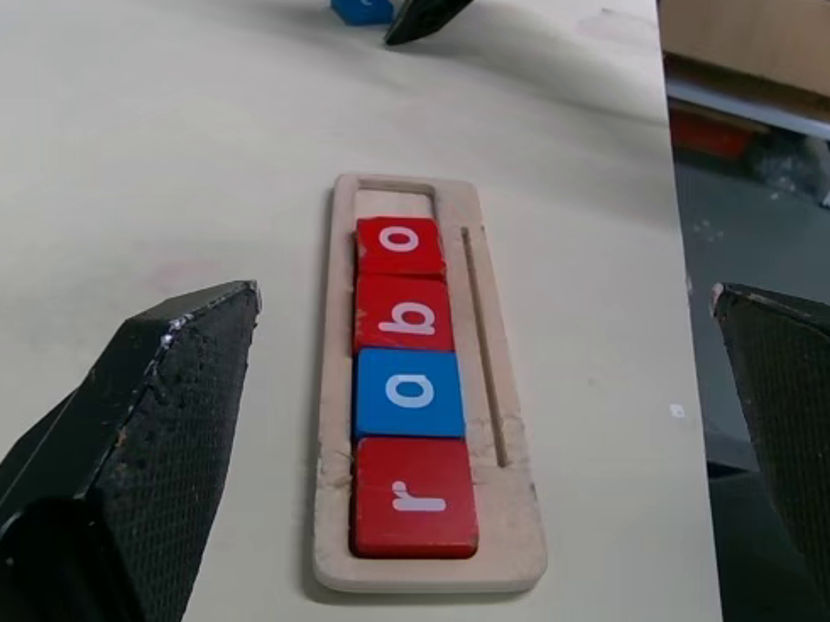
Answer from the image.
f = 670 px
1. Is the wooden tray located at [511, 560]'s width under 3 centimeters?
No.
2. I'd like the distance from the camera to the wooden tray located at [511, 560]. Use centimeters. Leave out the unit.
17.8
3. Need depth of the small blue block located at [364, 5] from the camera. Use centimeters. Leave out the unit.
41.8
